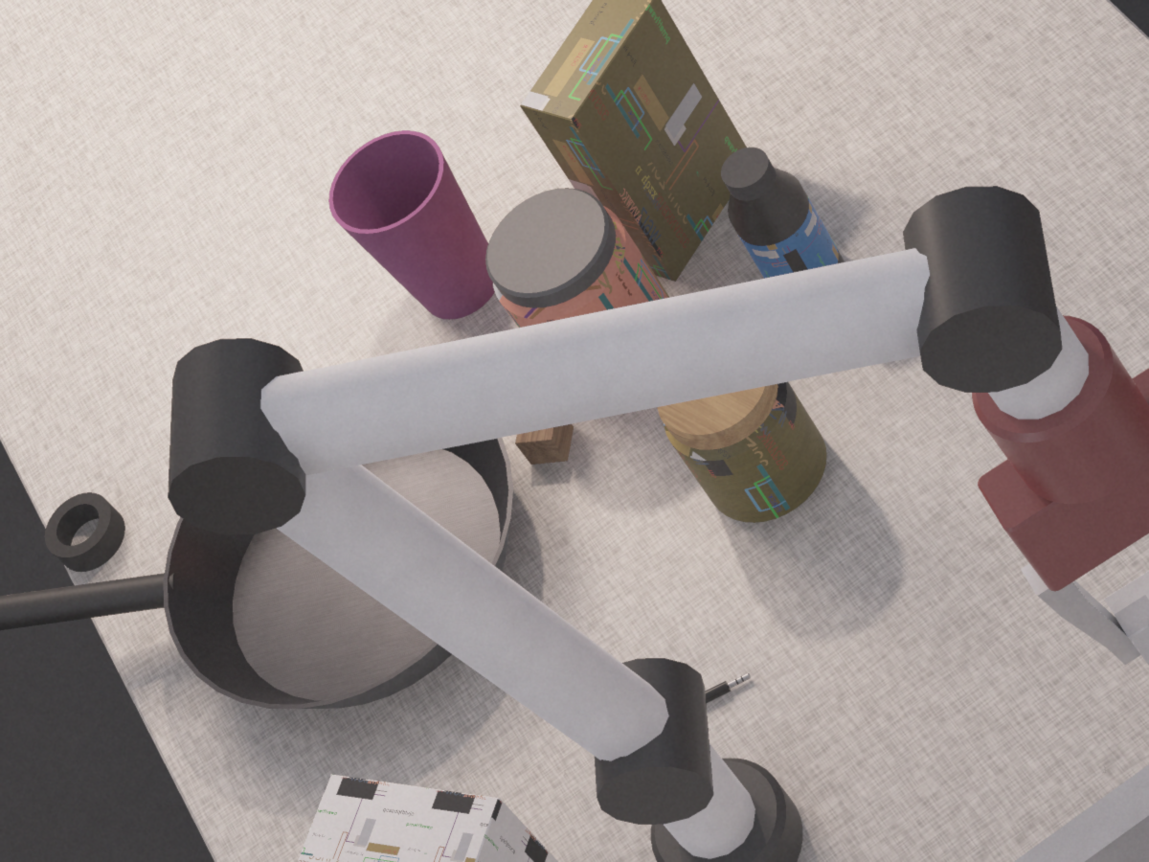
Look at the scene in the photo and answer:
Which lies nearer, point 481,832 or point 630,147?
point 481,832

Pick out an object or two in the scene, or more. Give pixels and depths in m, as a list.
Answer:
- box (638, 127): 1.876 m
- jar (749, 450): 1.758 m

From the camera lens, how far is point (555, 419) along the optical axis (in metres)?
1.341

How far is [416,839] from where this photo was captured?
1.690 meters

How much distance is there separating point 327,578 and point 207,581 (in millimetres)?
79

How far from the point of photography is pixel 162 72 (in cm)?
226.3

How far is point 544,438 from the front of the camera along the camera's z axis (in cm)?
189.0

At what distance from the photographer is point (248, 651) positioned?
192.1cm

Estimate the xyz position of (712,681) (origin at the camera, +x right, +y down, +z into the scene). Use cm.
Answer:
(8.0, 14.4, 177.4)

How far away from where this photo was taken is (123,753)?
117.57 inches

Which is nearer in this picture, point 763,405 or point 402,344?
point 763,405

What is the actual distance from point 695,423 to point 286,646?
1.059 feet

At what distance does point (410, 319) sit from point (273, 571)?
0.198 meters

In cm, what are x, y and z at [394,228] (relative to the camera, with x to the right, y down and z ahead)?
(-11.2, -12.6, 191.6)

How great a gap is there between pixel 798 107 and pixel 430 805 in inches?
21.88

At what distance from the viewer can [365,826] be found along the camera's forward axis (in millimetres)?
1709

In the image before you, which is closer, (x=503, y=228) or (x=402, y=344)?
(x=503, y=228)

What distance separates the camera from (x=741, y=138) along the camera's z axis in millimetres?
1962
